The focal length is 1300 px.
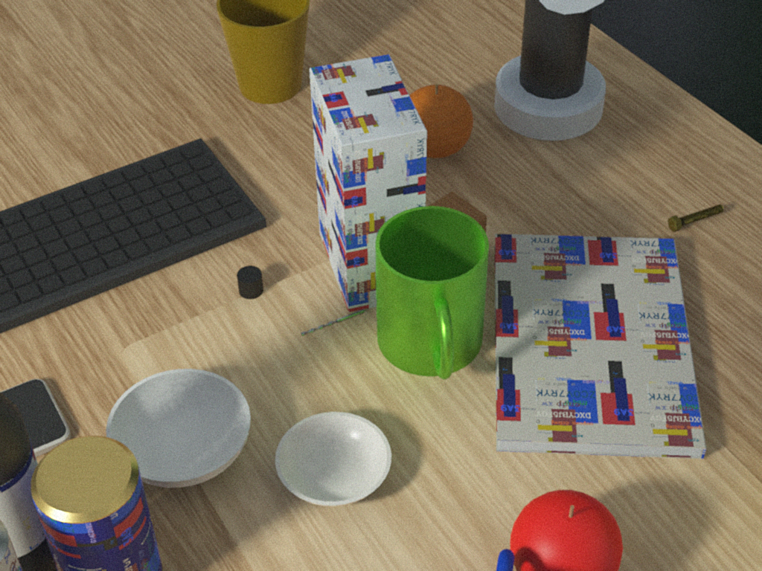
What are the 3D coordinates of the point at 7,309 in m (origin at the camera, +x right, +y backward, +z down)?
(-0.300, -1.046, 0.019)

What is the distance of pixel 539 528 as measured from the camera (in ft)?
2.739

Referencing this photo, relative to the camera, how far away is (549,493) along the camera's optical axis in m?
0.860

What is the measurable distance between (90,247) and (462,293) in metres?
0.337

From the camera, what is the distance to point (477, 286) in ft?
3.155

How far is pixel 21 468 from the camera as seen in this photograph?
0.807 m

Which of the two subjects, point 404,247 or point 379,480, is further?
point 404,247

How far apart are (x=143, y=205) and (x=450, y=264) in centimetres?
28.6

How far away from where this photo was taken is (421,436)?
968mm

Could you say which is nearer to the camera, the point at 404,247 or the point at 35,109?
the point at 404,247

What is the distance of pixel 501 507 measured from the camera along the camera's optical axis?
92.2 cm

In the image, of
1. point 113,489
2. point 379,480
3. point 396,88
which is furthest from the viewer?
point 396,88

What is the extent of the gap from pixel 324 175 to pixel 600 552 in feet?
1.240

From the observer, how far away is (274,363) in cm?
102.0

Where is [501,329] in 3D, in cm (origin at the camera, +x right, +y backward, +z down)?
(9.5, -102.4, 3.5)

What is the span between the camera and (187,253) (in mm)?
1098

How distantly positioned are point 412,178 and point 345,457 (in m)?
0.214
